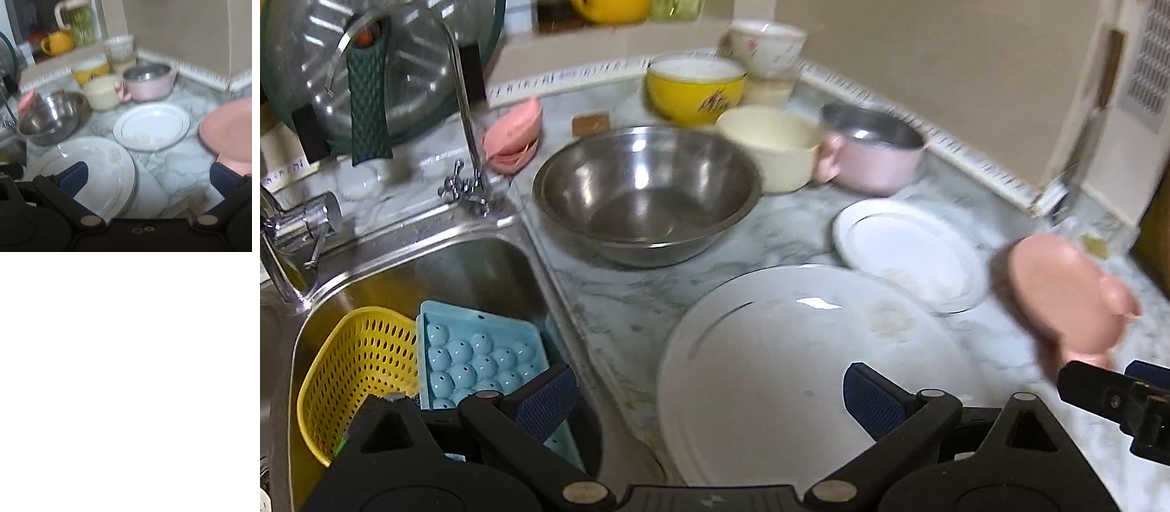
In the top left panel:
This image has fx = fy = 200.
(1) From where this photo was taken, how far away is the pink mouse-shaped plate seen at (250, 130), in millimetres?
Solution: 325 mm
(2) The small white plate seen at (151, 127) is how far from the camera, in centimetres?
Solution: 41.5 cm
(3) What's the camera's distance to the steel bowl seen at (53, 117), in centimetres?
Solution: 52.0 cm
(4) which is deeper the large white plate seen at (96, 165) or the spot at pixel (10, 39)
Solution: the spot at pixel (10, 39)
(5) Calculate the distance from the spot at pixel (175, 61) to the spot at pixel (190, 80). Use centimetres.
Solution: 8.2 cm
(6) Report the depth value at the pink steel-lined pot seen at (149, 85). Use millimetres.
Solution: 442 mm
